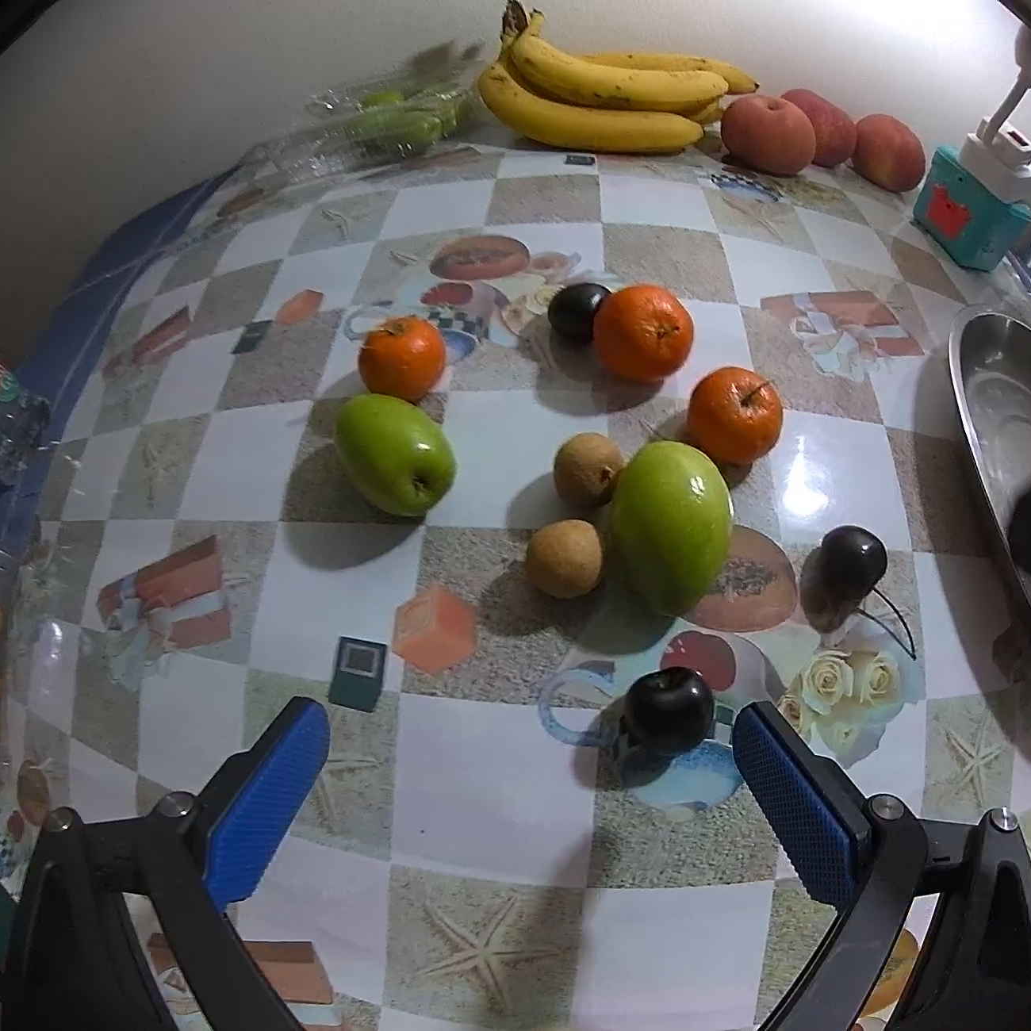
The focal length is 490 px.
From this vantage point, how far off is the green mango at (670, 503)?

0.136 meters

What's the minimum gripper opening that fits around the green mango at (670, 503)?

0.037 meters

Need depth of the small dark round plum at (573, 309) from the camera.

0.182 meters

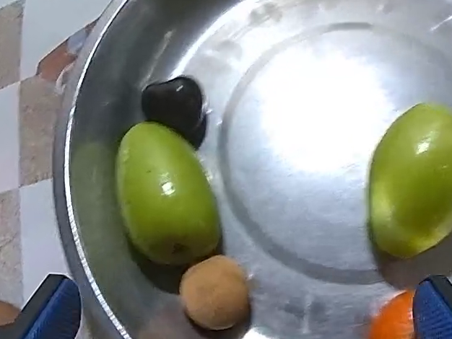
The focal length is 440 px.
From this vantage point, how far off is the small brown fruit at (215, 288)?

0.149 meters

What's the minimum gripper opening that fits around the small brown fruit at (215, 288)?

0.025 meters

Need depth of the steel bowl at (315, 12) from the camera.

0.198 meters

